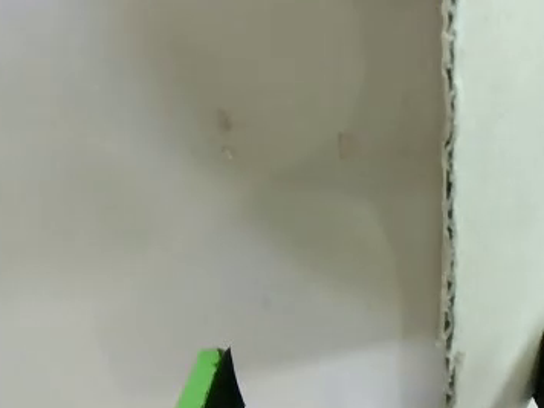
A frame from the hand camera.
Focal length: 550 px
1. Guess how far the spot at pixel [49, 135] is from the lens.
Looks like 22.2 centimeters.
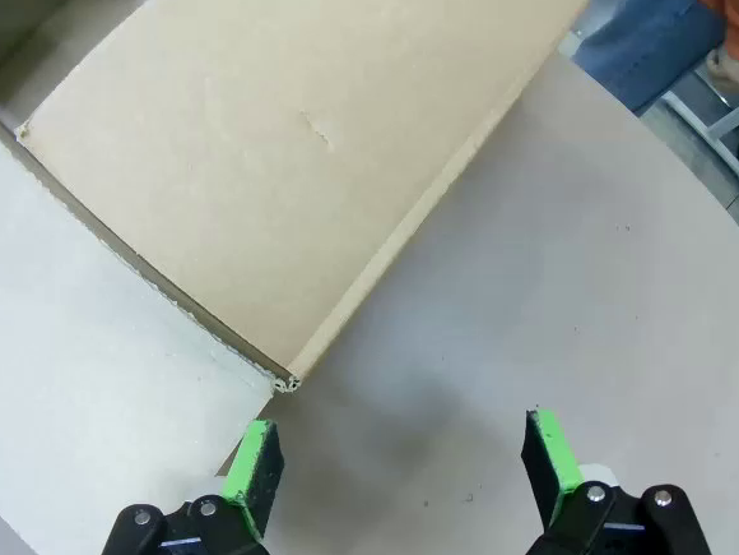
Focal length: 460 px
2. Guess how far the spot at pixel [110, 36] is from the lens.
Looks like 12.0 centimeters.
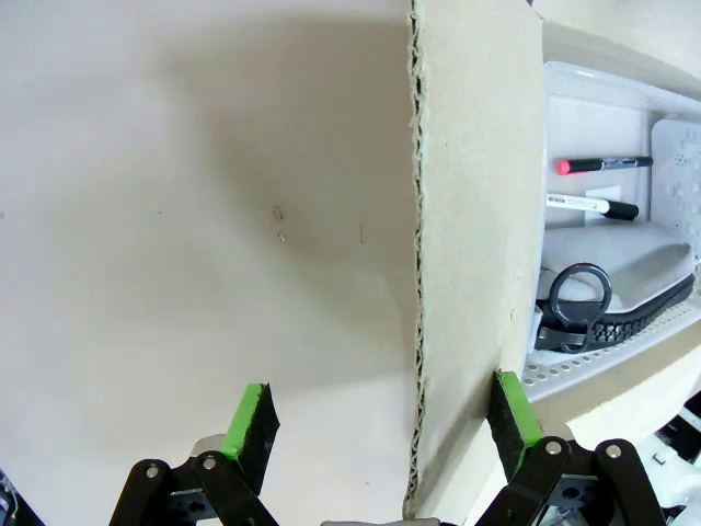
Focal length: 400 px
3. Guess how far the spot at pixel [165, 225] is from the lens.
Looks like 21.9 centimeters.
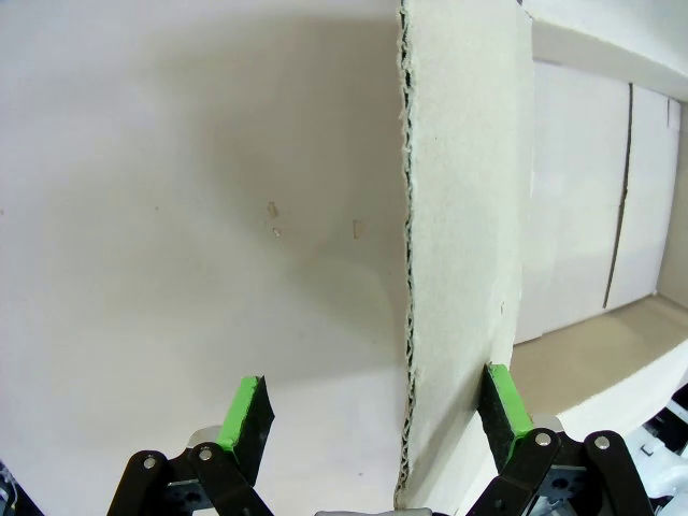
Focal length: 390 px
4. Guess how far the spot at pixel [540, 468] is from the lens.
Looks like 7.8 centimeters.
